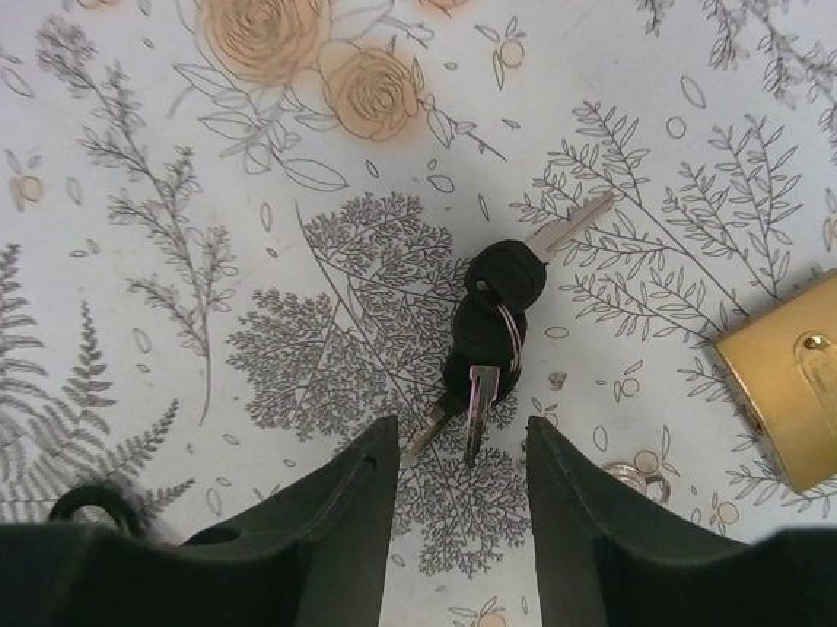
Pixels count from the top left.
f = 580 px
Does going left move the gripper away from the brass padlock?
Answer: Yep.
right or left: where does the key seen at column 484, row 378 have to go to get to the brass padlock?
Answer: Right.
